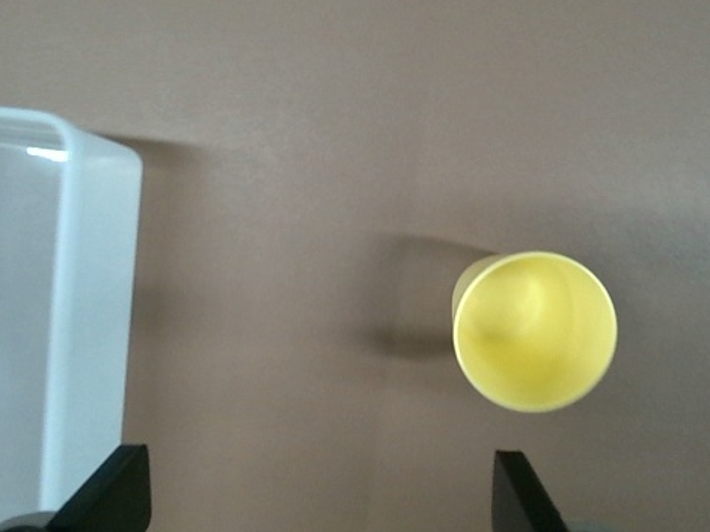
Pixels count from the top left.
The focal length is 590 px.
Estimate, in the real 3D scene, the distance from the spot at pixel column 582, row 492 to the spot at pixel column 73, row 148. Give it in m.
Approximately 0.351 metres.

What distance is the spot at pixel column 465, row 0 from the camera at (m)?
Somewhere near 0.336 metres.

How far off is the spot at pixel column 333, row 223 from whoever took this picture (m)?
Estimated at 0.354 metres.

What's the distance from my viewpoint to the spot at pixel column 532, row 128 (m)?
The camera is 0.343 metres from the spot at pixel column 532, row 128.

